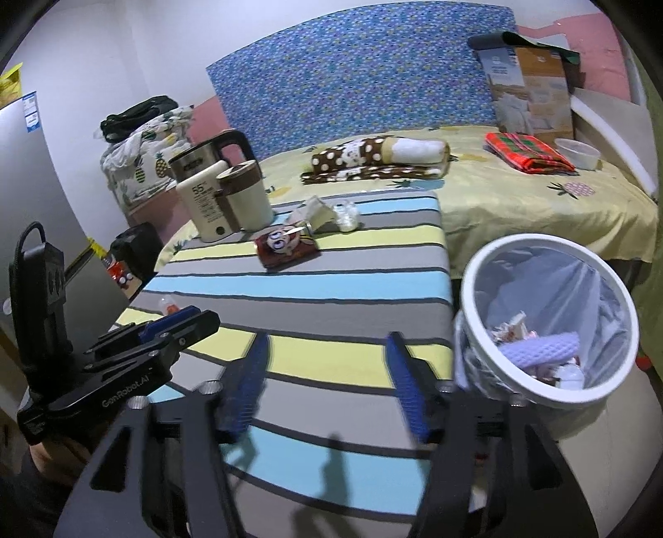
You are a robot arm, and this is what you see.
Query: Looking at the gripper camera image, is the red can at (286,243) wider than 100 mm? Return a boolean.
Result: false
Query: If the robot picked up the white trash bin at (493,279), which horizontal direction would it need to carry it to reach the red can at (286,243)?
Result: left
